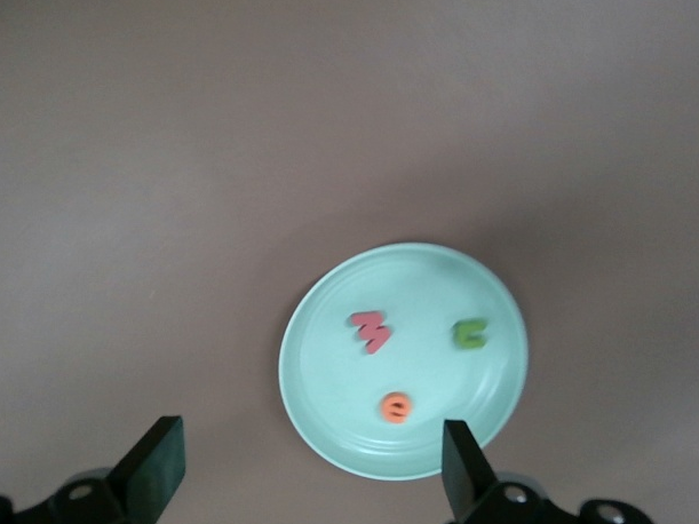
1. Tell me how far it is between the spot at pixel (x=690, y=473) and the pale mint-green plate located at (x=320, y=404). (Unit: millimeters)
359
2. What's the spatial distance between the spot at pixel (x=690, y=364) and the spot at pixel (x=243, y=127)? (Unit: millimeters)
437
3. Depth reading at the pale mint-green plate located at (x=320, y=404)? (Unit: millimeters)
364
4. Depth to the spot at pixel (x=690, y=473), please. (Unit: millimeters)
415
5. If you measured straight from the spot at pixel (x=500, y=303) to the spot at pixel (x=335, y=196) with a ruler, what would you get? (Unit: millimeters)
156
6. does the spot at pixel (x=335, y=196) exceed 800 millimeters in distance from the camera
no
